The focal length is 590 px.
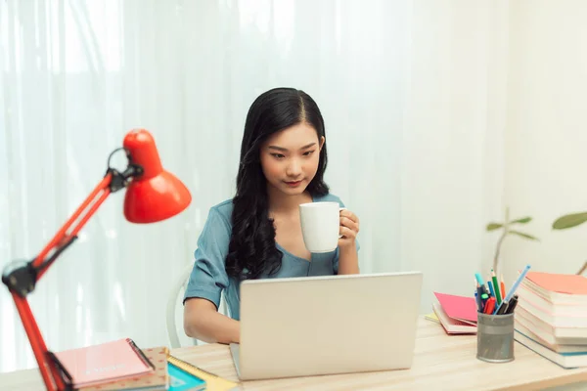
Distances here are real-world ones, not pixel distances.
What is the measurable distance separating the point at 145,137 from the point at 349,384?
55 centimetres

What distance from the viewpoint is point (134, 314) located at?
2.05m

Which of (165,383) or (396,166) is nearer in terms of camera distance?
(165,383)

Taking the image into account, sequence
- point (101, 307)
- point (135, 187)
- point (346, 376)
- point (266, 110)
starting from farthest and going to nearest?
point (101, 307) → point (266, 110) → point (346, 376) → point (135, 187)

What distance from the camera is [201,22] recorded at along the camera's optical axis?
2.02 m

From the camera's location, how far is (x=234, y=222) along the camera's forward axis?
1592mm

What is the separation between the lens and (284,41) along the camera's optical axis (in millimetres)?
2154

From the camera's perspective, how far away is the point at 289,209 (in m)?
1.65

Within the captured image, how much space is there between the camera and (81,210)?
0.69 metres

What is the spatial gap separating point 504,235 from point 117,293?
4.97 ft

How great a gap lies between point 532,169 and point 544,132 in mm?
166

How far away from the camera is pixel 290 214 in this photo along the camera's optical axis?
1.64 meters

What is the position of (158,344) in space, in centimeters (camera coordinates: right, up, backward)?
(-48, -53, -208)

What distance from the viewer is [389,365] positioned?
1.05m

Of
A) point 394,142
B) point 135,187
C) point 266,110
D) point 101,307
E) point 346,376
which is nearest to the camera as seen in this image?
point 135,187

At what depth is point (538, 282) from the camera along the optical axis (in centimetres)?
121

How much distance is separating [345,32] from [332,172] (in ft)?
1.76

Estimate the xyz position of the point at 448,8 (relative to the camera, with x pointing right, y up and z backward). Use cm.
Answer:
(63, 76, -238)

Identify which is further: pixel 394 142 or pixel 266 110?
pixel 394 142

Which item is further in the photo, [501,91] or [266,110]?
[501,91]

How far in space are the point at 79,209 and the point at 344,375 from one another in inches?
22.6

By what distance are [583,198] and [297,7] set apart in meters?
1.26

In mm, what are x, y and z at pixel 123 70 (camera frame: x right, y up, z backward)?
(-564, 415, -1946)
